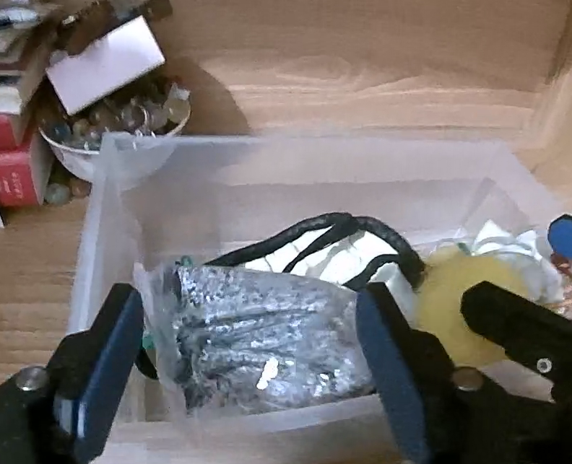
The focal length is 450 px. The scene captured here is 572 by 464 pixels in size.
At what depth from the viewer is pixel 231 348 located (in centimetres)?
14.6

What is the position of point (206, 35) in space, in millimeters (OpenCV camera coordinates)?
(-61, -153, 318)

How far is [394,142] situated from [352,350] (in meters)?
0.15

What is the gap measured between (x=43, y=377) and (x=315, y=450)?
0.12 meters

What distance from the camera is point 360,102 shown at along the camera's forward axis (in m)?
0.40

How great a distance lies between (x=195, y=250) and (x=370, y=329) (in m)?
0.18

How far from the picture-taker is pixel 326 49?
0.35 meters

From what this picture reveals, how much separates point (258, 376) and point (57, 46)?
0.747 feet

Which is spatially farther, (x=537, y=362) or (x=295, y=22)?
(x=295, y=22)

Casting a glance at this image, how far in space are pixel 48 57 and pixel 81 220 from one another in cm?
11.0

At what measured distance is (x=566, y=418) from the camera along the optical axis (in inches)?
2.73

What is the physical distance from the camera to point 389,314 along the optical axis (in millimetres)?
107

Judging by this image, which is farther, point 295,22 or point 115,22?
point 295,22

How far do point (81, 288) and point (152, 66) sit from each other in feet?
0.54

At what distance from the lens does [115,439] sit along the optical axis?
110 millimetres

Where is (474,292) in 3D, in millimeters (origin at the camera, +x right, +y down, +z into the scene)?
(64, 21, 140)

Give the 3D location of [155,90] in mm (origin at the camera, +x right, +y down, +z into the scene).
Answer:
(-90, -98, 288)

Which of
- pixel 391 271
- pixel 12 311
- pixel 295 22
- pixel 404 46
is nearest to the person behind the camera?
pixel 391 271

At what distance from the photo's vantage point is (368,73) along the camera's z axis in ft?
1.25

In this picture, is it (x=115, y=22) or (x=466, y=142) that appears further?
(x=466, y=142)

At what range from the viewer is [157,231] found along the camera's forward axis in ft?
0.86

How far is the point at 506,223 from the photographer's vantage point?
272mm

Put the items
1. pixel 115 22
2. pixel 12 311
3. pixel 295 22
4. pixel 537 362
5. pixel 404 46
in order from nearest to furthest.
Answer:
pixel 537 362
pixel 12 311
pixel 115 22
pixel 295 22
pixel 404 46
